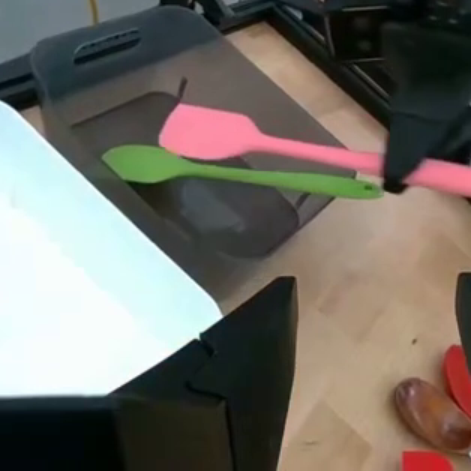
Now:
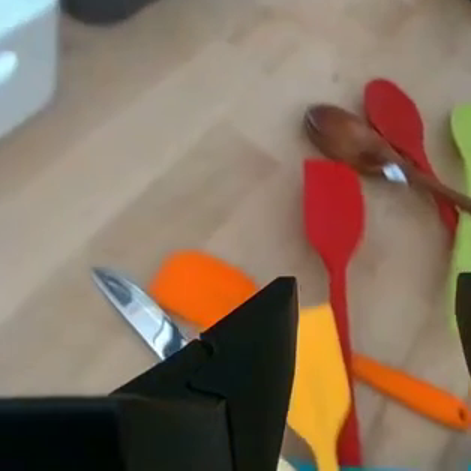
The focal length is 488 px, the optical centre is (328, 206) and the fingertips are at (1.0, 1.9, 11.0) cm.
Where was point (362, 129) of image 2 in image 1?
[446, 404]
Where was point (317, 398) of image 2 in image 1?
out of view
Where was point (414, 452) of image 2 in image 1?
out of view
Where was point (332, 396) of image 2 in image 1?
out of view
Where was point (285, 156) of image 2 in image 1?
[378, 439]
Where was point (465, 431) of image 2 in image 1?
out of view
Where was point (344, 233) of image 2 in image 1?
out of view
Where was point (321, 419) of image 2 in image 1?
out of view
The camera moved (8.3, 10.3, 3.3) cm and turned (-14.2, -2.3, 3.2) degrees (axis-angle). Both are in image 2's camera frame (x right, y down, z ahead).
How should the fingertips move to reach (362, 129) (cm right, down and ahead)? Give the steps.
Match in image 1: (446, 404)
Lens distortion: small
Corrected for the turn = (446, 404) rotated by (14.2, 2.3, -3.2) degrees = (466, 268)
Shift in y = 268 - 129 = 139 px
Pixels from centre = 268 - 206 = 62 px
Depth = (focal length * move down - pixels from centre * move ahead) / shift = (488 * 10.3 - 62 * 3.3) / 139 = (5026.4 - 204.6) / 139 = 4821.8 / 139 = 34.7 cm
Right of the camera = (x - centre x) * depth / focal length = (362 - 328) * 34.7 / 488 = 2.4 cm
Down from the camera = (y - centre y) * depth / focal length = (129 - 206) * 34.7 / 488 = -5.5 cm
From the fingertips = (right, down, depth) - fingertips = (2.4, -5.5, 34.7) - (1.0, 1.9, 11.0) = (1.4, -7.4, 23.7) cm
Between the fingers? no
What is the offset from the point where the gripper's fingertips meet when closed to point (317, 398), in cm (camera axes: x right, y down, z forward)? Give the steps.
Match in image 1: out of view, so can't triangulate
Estimated depth: about 23.5 cm
Right of the camera = (x - centre x) * depth / focal length = (317 - 328) * 23.5 / 488 = -0.5 cm
Down from the camera = (y - centre y) * depth / focal length = (398 - 206) * 23.5 / 488 = 9.2 cm
From the fingertips = (right, down, depth) - fingertips = (-0.5, 9.2, 23.5) - (1.0, 1.9, 11.0) = (-1.5, 7.3, 12.5) cm
Between the fingers? no
